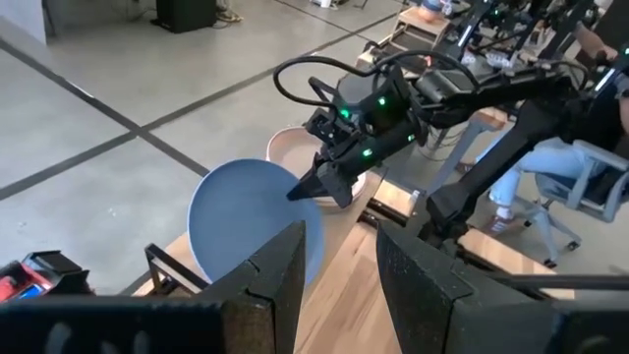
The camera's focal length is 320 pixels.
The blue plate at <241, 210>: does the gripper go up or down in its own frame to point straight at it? down
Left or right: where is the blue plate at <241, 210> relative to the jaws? left
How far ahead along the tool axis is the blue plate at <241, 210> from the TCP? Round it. 0.32 m
